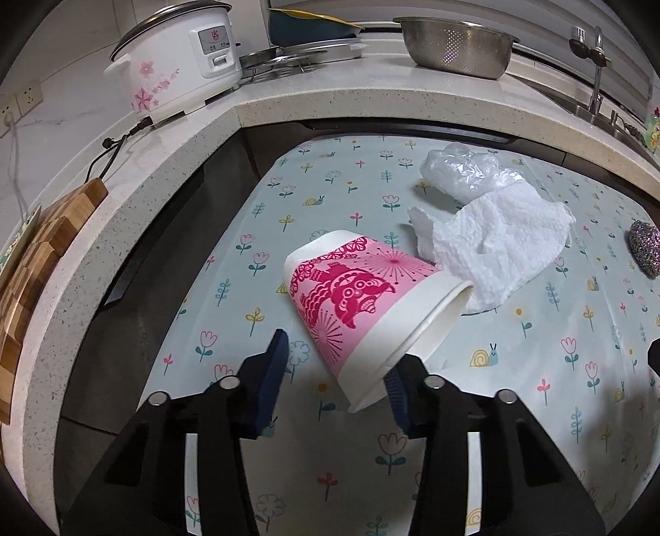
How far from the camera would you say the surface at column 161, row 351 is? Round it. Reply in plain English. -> 16cm.
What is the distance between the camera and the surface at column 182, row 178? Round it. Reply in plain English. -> Its depth is about 23cm.
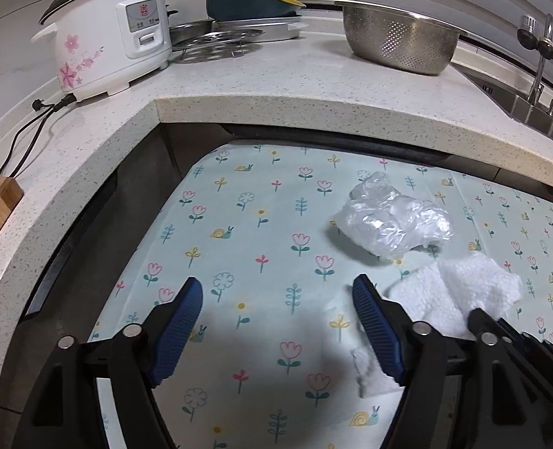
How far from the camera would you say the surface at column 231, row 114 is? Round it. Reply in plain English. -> 29cm.
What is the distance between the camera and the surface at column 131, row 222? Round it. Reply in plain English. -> Its depth is about 31cm.
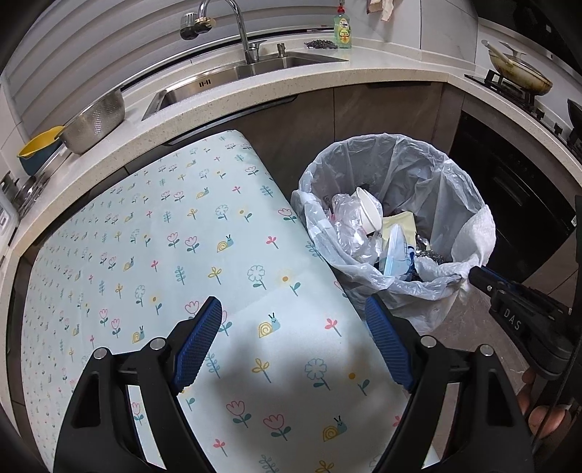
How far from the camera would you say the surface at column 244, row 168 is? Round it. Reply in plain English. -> 30cm.
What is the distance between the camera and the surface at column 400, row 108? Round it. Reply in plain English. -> Its depth is about 56cm.
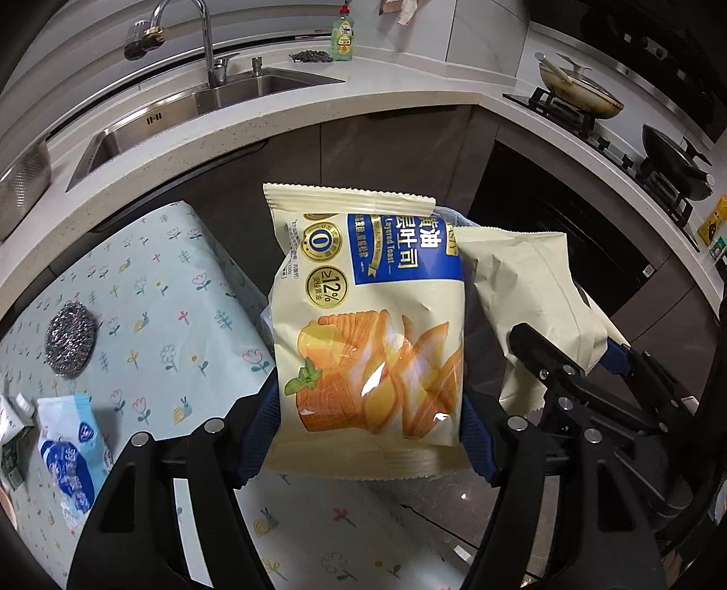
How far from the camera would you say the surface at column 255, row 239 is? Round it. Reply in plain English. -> 49cm.
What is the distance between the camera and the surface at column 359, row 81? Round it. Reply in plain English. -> Its depth is about 48cm.
